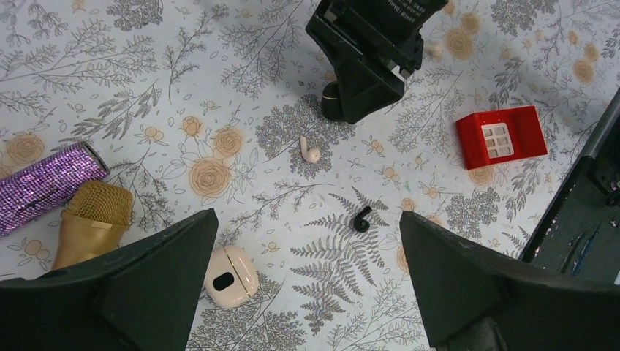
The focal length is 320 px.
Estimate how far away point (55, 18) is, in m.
0.302
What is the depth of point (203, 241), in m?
0.132
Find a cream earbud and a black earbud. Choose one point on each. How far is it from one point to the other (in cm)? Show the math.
Cream earbud: pixel (311, 153), depth ≈ 33.2 cm
Black earbud: pixel (360, 223), depth ≈ 33.4 cm
Difference across the image ≈ 9.0 cm
Depth difference = 33.4 - 33.2 = 0.2 cm
Straight-line distance = √(difference across the image² + depth difference²) = √(9.0² + 0.2²) = 9.0 cm
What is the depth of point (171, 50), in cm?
32.5
